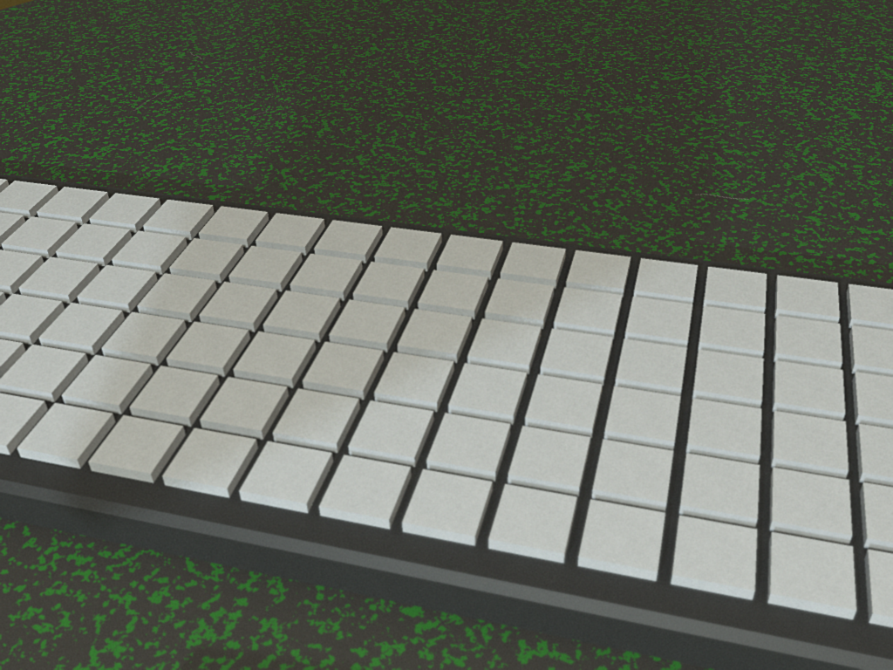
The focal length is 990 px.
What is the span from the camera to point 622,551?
0.204 m

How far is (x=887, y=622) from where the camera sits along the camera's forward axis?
191 millimetres

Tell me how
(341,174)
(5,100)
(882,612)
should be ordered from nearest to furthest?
(882,612)
(341,174)
(5,100)

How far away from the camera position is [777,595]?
0.639 ft

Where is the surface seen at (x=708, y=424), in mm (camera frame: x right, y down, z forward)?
(62, 21, 232)

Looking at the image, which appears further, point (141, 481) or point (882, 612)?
point (141, 481)

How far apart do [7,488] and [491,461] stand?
112mm

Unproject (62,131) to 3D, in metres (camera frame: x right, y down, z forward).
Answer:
(-0.154, -0.082, 0.398)

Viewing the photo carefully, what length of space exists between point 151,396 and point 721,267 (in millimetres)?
162

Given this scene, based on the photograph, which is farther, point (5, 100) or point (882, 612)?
point (5, 100)

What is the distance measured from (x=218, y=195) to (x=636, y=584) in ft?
0.720

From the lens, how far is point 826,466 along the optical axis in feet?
0.725

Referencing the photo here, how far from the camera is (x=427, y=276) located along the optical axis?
0.288 metres

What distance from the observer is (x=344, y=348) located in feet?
0.847

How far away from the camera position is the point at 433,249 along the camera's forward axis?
11.56 inches

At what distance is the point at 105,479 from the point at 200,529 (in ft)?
0.093

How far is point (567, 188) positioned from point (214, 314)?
0.141 metres

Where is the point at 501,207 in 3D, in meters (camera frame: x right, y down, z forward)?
(0.019, -0.044, 0.343)

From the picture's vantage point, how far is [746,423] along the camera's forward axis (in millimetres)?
232

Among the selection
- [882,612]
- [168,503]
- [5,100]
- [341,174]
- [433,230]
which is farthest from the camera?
[5,100]

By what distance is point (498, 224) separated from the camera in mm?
334

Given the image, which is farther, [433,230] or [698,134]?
[698,134]

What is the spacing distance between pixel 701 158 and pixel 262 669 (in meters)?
0.248
